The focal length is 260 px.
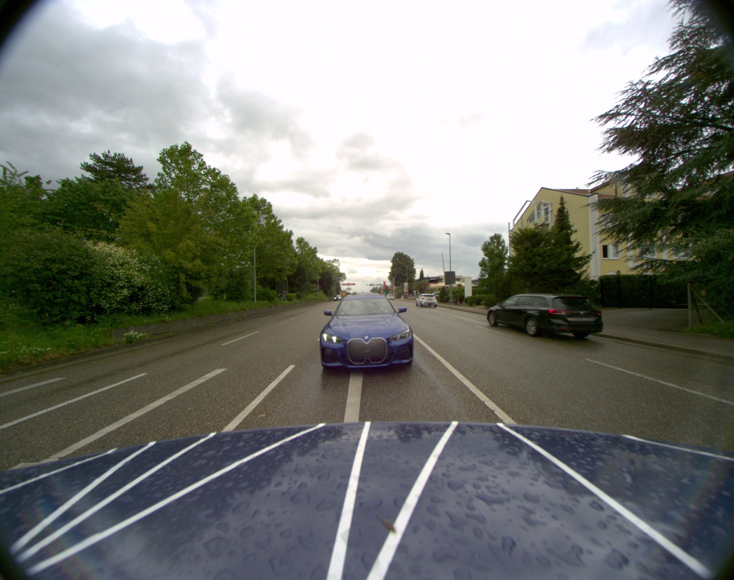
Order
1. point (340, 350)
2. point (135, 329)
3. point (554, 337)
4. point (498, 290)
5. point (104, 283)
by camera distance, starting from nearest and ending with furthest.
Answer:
point (340, 350)
point (554, 337)
point (104, 283)
point (135, 329)
point (498, 290)

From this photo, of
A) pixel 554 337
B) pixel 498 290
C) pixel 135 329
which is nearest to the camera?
pixel 554 337

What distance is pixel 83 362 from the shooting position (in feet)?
24.4

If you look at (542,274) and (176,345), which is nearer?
(176,345)

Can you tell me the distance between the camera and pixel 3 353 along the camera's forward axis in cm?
633

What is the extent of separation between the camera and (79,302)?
8173 mm

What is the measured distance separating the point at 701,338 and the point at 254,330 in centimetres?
1669

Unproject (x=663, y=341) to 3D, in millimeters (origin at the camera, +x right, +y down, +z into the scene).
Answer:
(9192, 1505, 8018)

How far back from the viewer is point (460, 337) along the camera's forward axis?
30.1 ft

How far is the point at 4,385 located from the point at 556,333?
1357cm

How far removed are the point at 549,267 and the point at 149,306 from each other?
857 inches

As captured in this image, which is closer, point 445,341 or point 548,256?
point 445,341

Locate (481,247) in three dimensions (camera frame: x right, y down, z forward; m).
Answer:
(20.41, -8.13, 46.37)

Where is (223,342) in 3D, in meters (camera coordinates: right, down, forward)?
(-5.52, 1.90, 9.78)

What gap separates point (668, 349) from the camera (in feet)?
23.2

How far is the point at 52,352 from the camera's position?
6.96 m

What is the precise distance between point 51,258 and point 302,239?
38.3 m

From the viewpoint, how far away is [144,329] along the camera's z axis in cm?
1011

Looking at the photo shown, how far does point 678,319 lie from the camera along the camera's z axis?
36.4ft

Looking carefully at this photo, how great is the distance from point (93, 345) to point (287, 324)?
7.59m

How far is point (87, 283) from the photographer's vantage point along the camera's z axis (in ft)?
28.2

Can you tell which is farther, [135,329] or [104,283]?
[135,329]

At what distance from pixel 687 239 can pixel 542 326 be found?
6.61 meters
